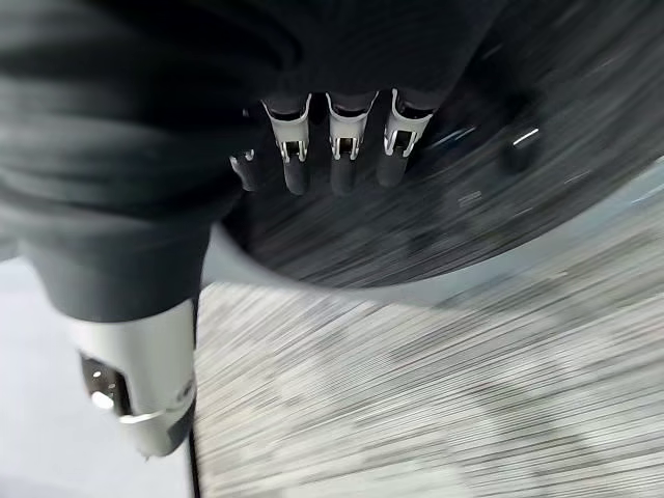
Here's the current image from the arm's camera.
the depth at point column 447, row 64?

3.0 inches.

What is the depth separation between point column 355, row 83 and point column 589, row 271, the farther of the two?

17.9 inches.

For point column 196, row 464 and point column 587, row 281, which is farther from the camera?

Point column 196, row 464.

